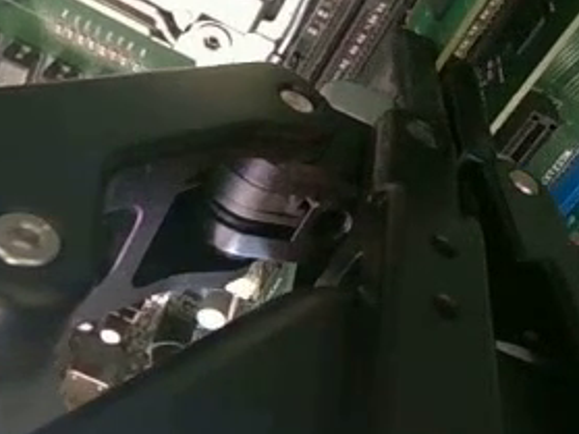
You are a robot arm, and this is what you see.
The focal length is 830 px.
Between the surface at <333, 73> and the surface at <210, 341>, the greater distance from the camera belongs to the surface at <333, 73>.
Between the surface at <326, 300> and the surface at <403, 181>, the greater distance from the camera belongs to the surface at <403, 181>.
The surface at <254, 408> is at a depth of 7.5cm.
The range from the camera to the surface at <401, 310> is 8.3cm.
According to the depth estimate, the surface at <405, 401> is 7.2cm from the camera.
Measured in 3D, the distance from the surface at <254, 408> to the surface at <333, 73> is 12.3cm.
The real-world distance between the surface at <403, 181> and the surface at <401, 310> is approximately 3.3cm.
